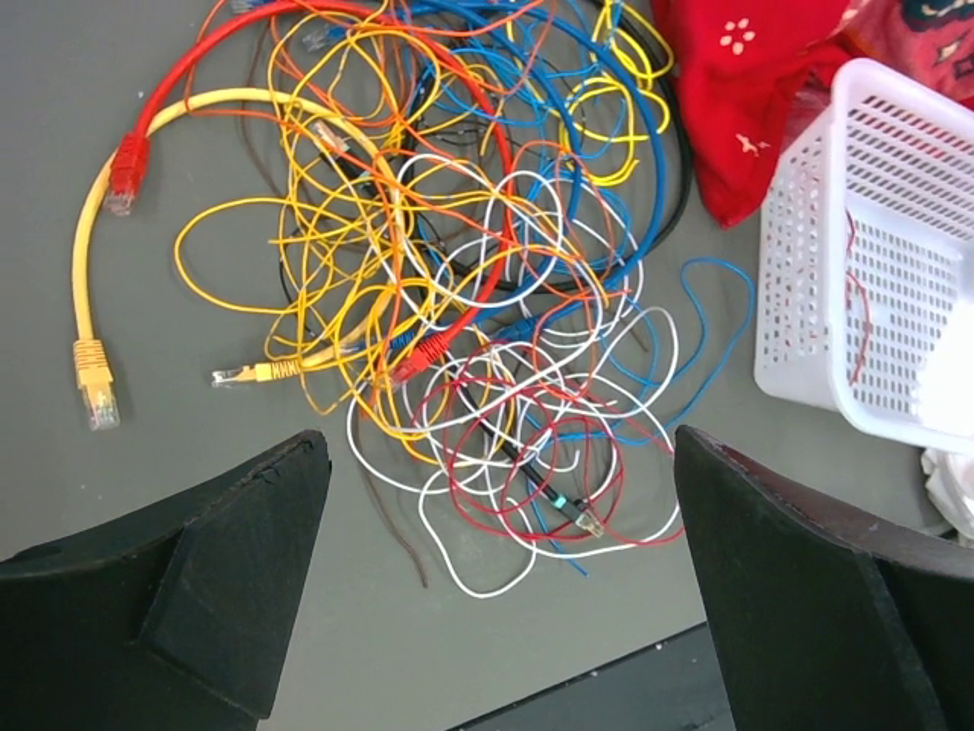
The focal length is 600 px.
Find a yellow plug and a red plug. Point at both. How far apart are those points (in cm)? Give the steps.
Yellow plug: at (93, 372), depth ≈ 27.9 cm
Red plug: at (130, 160), depth ≈ 28.9 cm
Gap across the image ≈ 10.4 cm
Depth gap = 28.9 - 27.9 = 1.0 cm
Straight-line distance = √(gap across the image² + depth gap²) = √(10.4² + 1.0²) = 10.4 cm
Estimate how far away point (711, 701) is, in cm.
41.5
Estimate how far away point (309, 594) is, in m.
0.318
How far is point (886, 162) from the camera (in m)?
0.493
